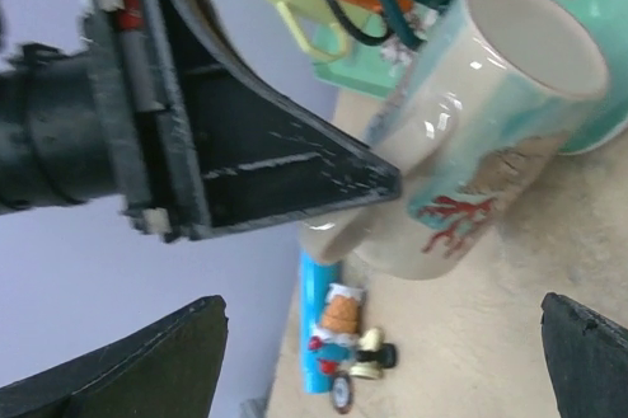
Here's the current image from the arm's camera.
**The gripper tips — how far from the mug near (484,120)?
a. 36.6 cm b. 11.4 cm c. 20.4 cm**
b

